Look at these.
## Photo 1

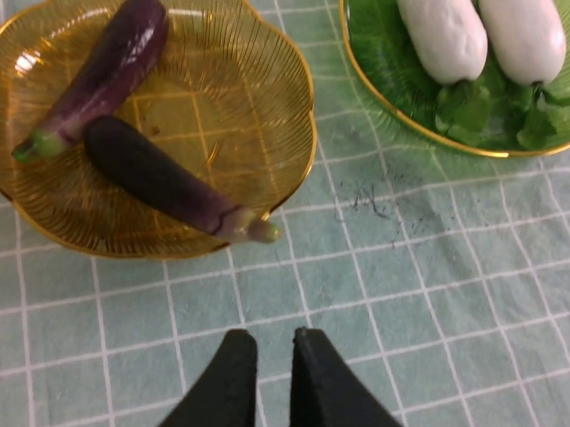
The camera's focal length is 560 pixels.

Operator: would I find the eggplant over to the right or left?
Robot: Left.
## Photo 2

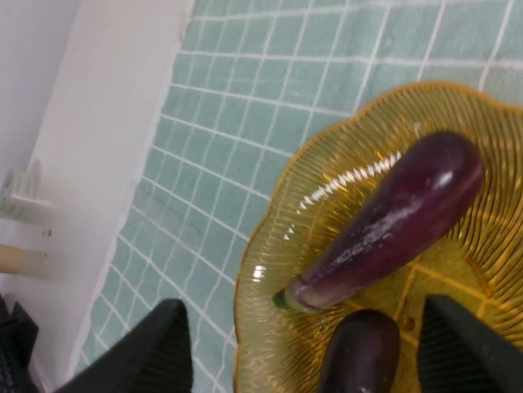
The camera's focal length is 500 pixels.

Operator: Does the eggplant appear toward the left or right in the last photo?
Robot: Right.
